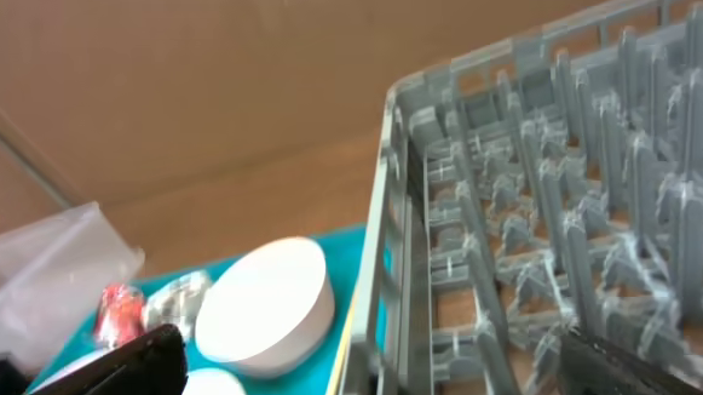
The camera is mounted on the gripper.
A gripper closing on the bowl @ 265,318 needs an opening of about 11 centimetres.
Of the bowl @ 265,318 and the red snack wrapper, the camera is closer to the bowl.
